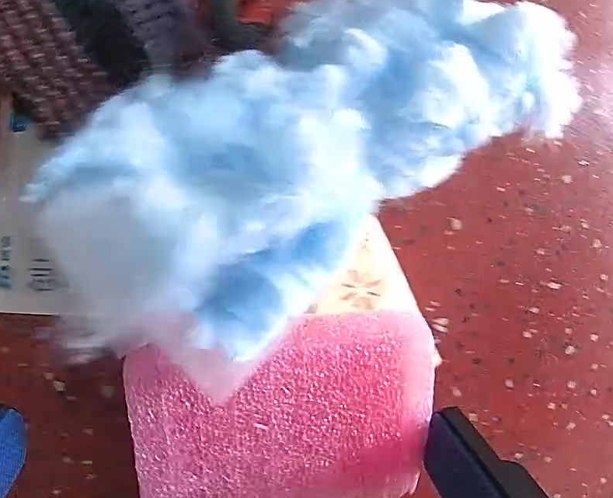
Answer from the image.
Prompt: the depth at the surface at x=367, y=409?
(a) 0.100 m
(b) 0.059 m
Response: a

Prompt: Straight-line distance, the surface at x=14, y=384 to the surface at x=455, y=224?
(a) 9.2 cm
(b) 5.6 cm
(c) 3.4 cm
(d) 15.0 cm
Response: d

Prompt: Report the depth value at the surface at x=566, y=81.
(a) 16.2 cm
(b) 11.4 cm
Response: a

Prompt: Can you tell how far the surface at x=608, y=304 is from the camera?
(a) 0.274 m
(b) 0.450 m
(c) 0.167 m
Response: c

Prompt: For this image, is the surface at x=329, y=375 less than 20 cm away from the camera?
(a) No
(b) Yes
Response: b

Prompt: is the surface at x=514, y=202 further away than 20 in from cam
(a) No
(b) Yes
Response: a

